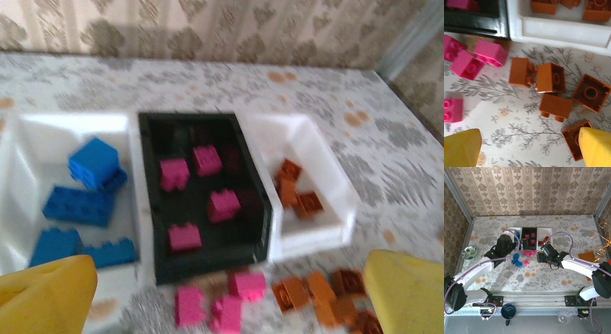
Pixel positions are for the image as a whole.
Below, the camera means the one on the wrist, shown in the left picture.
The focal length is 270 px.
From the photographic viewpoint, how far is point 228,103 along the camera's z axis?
0.477m

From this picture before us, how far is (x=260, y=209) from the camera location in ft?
0.930

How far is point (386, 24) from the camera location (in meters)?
0.625

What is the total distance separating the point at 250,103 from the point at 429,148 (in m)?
0.411

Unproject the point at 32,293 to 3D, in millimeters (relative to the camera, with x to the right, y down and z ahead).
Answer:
(-48, 32, 67)

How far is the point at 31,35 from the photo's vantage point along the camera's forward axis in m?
0.408

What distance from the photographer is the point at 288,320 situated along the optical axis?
0.294m

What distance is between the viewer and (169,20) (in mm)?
457

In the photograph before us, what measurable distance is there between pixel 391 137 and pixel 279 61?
292 mm

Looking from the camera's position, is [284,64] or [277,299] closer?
[277,299]

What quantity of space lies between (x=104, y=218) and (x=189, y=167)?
5.16 inches

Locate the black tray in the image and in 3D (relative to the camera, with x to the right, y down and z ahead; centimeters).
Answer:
(236,139), at (1.4, -3.4, 32.6)

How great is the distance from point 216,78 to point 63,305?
0.480 metres

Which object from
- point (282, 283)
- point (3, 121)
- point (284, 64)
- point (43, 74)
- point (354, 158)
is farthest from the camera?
point (284, 64)

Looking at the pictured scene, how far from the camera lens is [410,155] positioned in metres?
0.543

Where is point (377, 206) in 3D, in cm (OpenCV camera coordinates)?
(24.6, 6.3, 43.3)

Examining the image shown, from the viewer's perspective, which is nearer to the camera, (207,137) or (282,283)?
(282,283)

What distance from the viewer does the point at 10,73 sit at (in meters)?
0.384
